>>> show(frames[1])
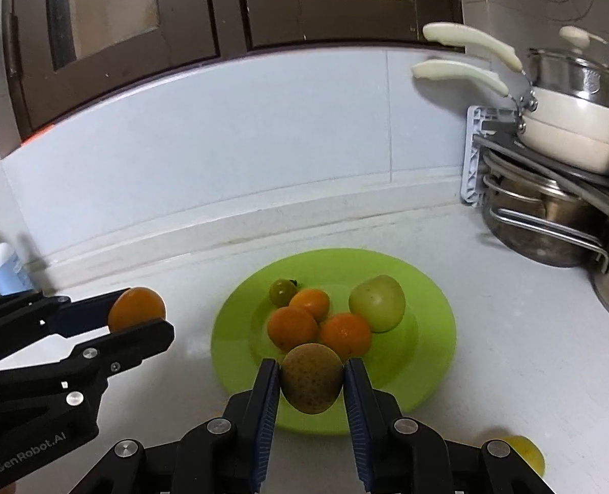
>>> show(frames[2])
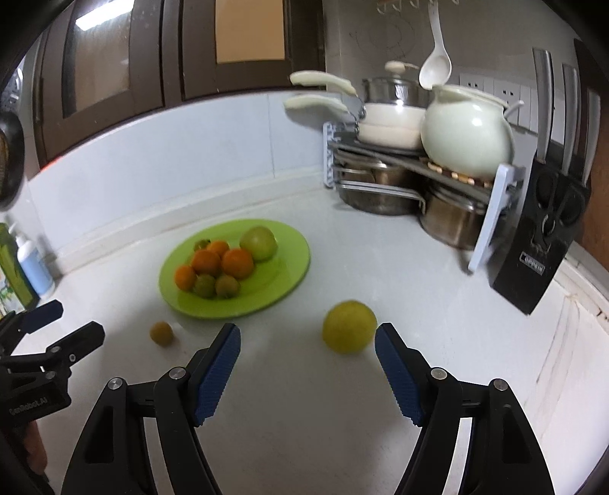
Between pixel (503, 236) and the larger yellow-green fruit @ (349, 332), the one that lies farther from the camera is pixel (503, 236).
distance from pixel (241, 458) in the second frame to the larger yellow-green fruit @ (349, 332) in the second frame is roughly 14 centimeters
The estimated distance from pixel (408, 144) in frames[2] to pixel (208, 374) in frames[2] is 43 centimeters.
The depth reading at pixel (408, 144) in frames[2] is 35 centimeters.
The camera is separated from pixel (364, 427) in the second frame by 15 centimeters.
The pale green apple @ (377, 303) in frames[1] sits 25 centimeters from the camera.
